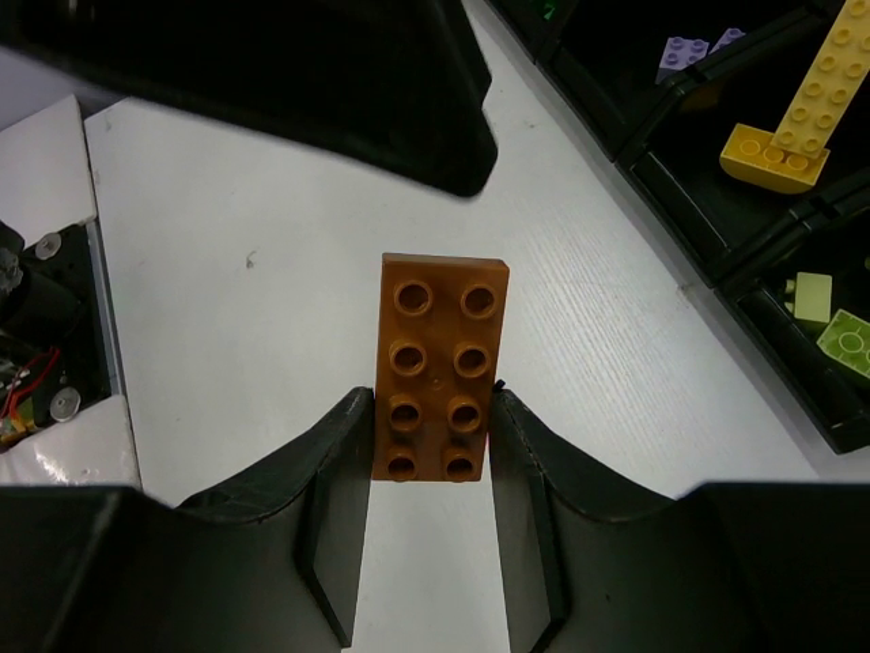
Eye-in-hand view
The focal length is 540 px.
### i wonder if the orange-brown lego is wider than 60 mm
1: No
2: Yes
1: No

